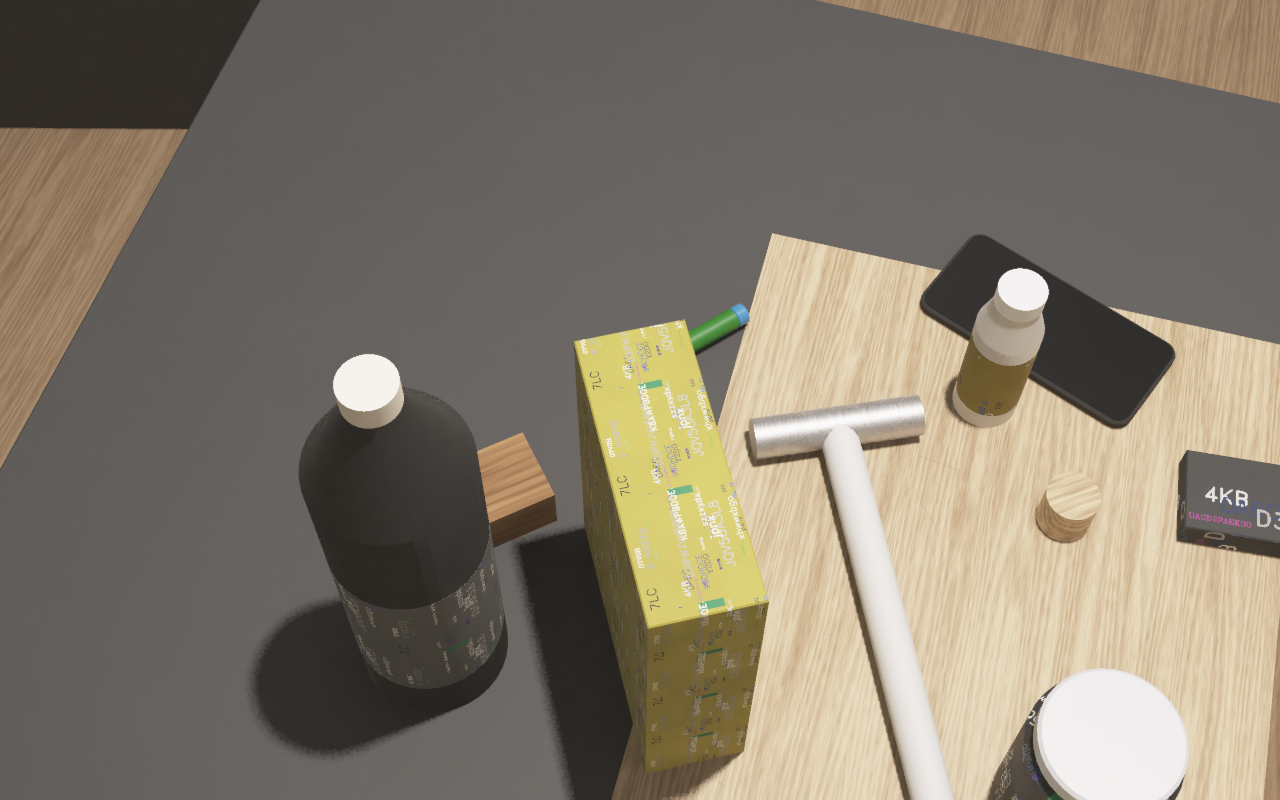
What's the distance from my viewpoint to the phone at (1076, 338)?
Answer: About 1.139m.
Could you estimate how far the hammer at (871, 560) is from the camera?
Answer: 1.038m or so.
what depth is the bottle at (407, 537) at
Answer: Looks like 0.816m.
What distance is the box at (668, 545) from the camera at?
Answer: Depth: 0.828m.
If you stretched a string from the box at (668, 545) straight to pixel (890, 615), how long would it be?
Answer: 0.243m or so.
Is pixel (700, 755) in excess of 2m from the lens? Reply YES or NO.
Answer: NO.
